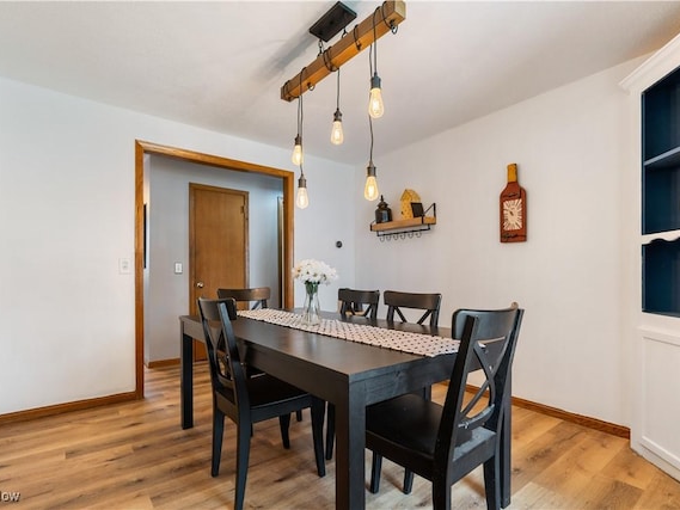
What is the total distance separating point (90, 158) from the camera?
113 inches

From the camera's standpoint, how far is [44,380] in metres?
2.68

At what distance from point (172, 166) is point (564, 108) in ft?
12.3

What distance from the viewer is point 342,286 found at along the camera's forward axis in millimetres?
4501

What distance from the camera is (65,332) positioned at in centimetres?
276

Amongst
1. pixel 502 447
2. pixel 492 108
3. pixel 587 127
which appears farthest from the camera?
pixel 492 108

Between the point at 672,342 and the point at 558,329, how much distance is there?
0.77m

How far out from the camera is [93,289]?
9.43 feet

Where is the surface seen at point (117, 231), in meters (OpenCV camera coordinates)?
(-1.77, -0.19, 2.99)

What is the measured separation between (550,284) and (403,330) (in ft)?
4.66

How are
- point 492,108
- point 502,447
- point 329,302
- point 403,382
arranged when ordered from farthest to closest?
point 329,302
point 492,108
point 502,447
point 403,382

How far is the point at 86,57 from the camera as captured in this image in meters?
2.26

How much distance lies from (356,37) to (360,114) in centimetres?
134

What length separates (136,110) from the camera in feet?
9.94

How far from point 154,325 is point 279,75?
2.97 metres

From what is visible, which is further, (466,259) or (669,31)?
(466,259)

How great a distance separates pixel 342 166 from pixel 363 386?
367 cm

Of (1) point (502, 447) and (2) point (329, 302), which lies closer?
(1) point (502, 447)

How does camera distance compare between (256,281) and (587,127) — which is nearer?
(587,127)

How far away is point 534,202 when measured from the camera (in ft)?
9.37

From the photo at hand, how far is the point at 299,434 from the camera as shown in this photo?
7.90ft

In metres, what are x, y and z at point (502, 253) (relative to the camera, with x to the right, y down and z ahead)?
(1.31, -0.01, 3.06)

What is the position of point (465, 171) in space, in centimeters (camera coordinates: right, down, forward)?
(111, -74, 336)
